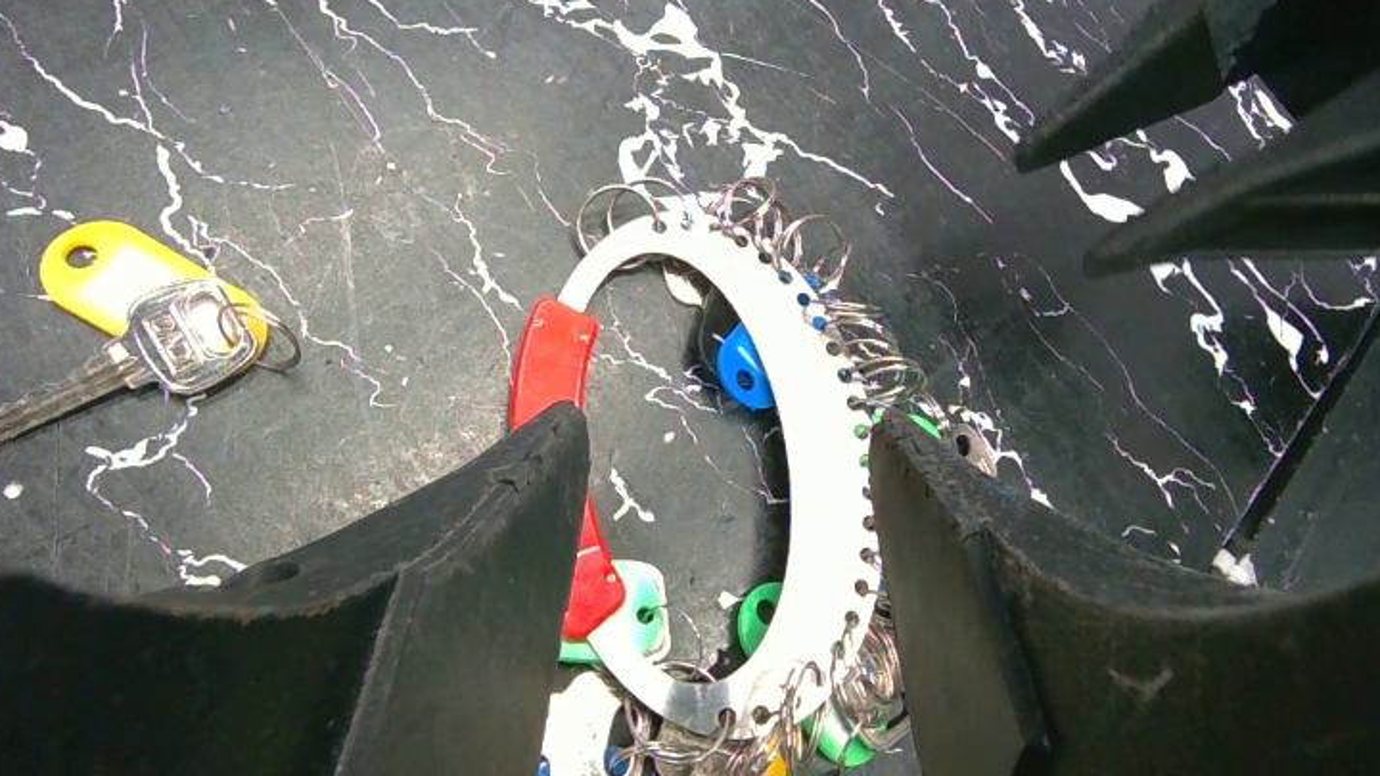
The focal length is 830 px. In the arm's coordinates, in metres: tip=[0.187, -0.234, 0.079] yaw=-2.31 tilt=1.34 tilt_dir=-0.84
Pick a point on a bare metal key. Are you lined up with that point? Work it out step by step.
Bare metal key: at (186, 345)
Going straight down, the gripper lands at: (632, 501)
Gap right in the image ≈ -0.102 m
Gap up in the image ≈ 0.025 m
Image right, in the arm's axes = (cos(yaw), sin(yaw)) = (cos(-2.31), sin(-2.31)) = (-0.674, -0.739)
Image up, in the arm's axes = (-sin(yaw), cos(yaw)) = (0.739, -0.674)
Move = gap right * image right + gap up * image up = -0.102 * (-0.674, -0.739) + 0.025 * (0.739, -0.674) = (0.087, 0.059) m
New position = tip + move = (0.187, -0.234) + (0.087, 0.059) = (0.274, -0.175) m
Length of the move = sqrt(0.087^2 + 0.059^2) = 0.105 m
Lined up (within 0.02 m)? 0.105 >= 0.02, so no
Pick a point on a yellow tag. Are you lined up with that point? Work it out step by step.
Yellow tag: at (106, 263)
Going straight down, the gripper lands at: (632, 501)
Gap right in the image ≈ -0.122 m
Gap up in the image ≈ 0.042 m
Image right, in the arm's axes = (cos(yaw), sin(yaw)) = (cos(-2.31), sin(-2.31)) = (-0.674, -0.739)
Image up, in the arm's axes = (-sin(yaw), cos(yaw)) = (0.739, -0.674)
Move = gap right * image right + gap up * image up = -0.122 * (-0.674, -0.739) + 0.042 * (0.739, -0.674) = (0.113, 0.062) m
New position = tip + move = (0.187, -0.234) + (0.113, 0.062) = (0.300, -0.172) m
Length of the move = sqrt(0.113^2 + 0.062^2) = 0.129 m
Lined up (within 0.02 m)? 0.129 >= 0.02, so no
